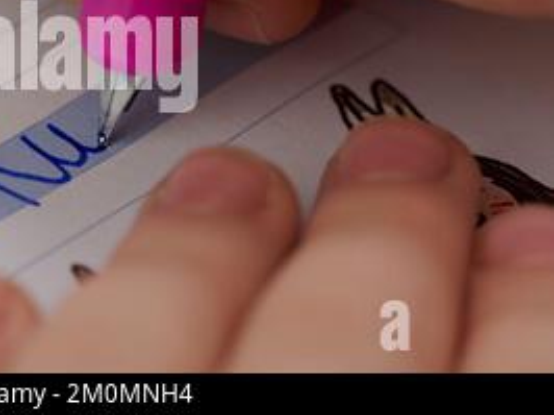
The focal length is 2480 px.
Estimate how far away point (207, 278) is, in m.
0.22
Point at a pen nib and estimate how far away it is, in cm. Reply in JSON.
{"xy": [117, 105], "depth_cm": 24.3}
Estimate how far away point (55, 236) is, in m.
0.23
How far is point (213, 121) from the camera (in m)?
0.25
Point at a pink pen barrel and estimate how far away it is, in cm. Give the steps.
Pixel: (140, 30)
Endpoints: (80, 19), (198, 36)
Size in pixels = sqrt((198 - 80)^2 + (36 - 19)^2) = 119 px
Real size: about 1.1 cm
Distance from the camera = focal length * real size / size in pixels = 2480 * 1.1 / 119 = 22.9 cm
